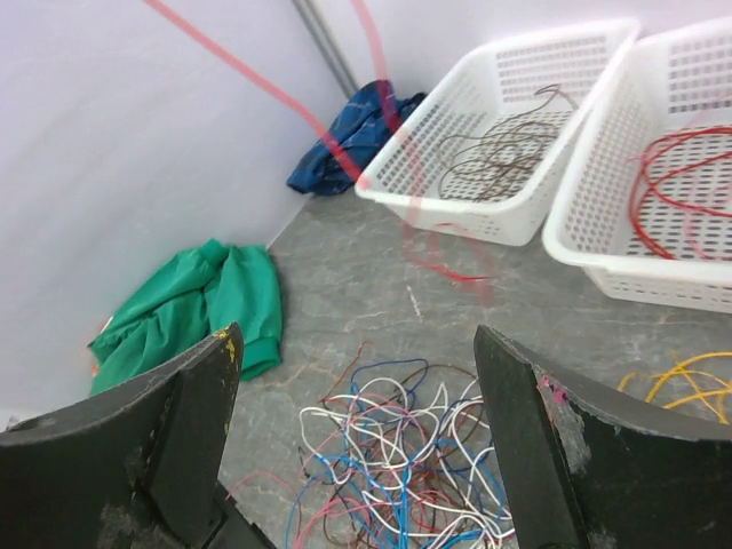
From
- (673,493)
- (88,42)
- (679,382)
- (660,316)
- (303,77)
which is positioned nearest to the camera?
(673,493)

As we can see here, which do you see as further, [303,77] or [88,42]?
[303,77]

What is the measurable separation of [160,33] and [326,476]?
2.340 feet

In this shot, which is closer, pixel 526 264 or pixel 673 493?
pixel 673 493

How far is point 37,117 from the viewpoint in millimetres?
635

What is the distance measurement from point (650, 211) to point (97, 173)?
770mm

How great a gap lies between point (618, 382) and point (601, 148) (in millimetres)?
243

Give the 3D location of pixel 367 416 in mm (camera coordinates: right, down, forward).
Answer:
(4, 158, 500)

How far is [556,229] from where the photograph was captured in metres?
0.40

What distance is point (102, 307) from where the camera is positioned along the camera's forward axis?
0.74 m

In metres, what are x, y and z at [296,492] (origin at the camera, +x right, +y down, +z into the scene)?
(-0.073, 0.235, 0.481)

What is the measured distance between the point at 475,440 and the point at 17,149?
71.7 cm

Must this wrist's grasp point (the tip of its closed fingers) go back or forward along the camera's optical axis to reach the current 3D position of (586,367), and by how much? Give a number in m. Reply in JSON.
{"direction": "forward", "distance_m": 0.268}

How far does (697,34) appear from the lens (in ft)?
1.60

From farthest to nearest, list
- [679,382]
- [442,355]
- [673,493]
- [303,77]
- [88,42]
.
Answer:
1. [303,77]
2. [88,42]
3. [442,355]
4. [679,382]
5. [673,493]

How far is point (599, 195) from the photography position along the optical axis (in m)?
0.46

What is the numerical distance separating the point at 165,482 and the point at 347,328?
51.3 cm

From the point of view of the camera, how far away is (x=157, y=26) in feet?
2.33

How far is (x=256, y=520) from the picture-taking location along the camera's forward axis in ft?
1.58

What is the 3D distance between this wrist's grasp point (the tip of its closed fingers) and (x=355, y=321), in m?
0.46

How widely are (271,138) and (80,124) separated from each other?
32.8cm

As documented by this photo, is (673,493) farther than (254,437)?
No

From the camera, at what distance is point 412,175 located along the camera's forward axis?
2.192ft

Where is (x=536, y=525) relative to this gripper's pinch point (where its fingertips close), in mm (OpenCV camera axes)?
(41, 35, -50)

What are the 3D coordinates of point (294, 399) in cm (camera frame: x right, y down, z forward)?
(-8.8, 15.8, 56.9)

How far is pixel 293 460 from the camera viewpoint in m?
0.51

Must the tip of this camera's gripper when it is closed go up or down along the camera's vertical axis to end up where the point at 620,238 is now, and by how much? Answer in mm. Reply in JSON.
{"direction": "up", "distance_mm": 60}
